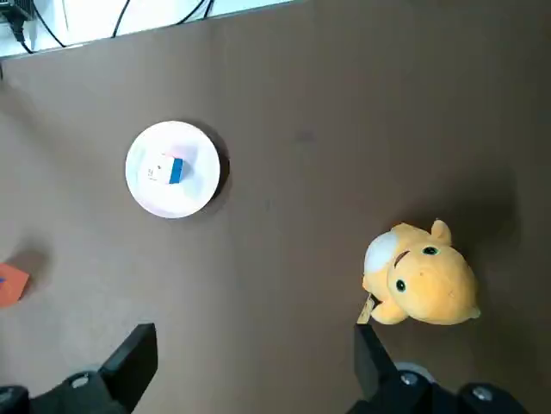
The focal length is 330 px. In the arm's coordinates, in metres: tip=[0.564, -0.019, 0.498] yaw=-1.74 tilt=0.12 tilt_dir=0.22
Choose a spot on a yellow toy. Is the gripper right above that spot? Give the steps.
Yellow toy: pixel (419, 278)
Where the gripper would land: (285, 235)
Gap right in the picture: about 0.177 m
Gap up in the picture: about -0.038 m
Picture right, in the arm's axes = (cos(yaw), sin(yaw)) = (cos(-1.74), sin(-1.74)) = (-0.168, -0.986)
Picture up, in the arm's axes = (-sin(yaw), cos(yaw)) = (0.986, -0.168)
Move = gap right * picture right + gap up * picture up = 0.177 * (-0.168, -0.986) + (-0.038) * (0.986, -0.168) = (-0.067, -0.168) m
Target = tip + move = (0.564, -0.019) + (-0.067, -0.168) = (0.497, -0.187) m
Length of the move = sqrt((-0.067)^2 + (-0.168)^2) = 0.181 m
Lined up (within 0.02 m)? 0.181 >= 0.02, so no
